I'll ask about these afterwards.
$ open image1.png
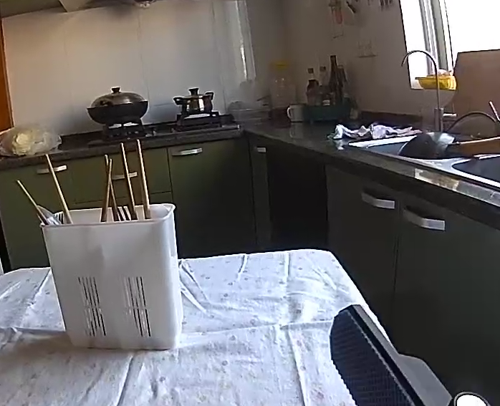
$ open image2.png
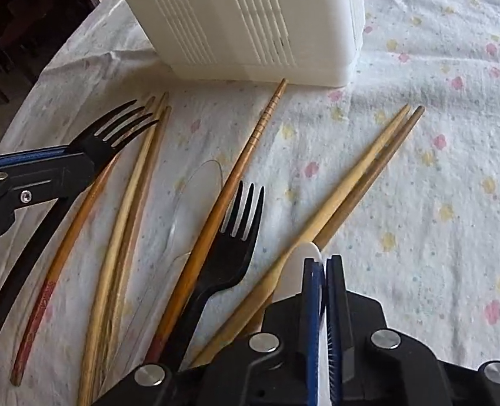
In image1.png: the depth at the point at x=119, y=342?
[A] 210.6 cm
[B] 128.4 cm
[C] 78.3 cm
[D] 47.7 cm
D
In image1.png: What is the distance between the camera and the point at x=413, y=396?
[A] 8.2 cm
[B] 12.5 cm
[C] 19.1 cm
A
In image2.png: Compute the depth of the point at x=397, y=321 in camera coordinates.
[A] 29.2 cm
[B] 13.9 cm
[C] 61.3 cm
B
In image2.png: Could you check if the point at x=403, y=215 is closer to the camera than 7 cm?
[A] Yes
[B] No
B
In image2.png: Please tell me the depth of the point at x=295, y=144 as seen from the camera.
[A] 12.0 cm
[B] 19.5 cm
B
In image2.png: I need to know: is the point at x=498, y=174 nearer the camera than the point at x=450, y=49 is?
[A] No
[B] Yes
B
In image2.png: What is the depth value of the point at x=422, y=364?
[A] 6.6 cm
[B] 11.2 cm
A
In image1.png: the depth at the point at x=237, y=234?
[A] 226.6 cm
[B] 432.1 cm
A
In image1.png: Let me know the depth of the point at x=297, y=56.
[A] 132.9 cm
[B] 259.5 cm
B
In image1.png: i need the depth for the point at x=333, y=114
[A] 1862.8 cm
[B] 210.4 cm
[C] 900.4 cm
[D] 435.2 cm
B
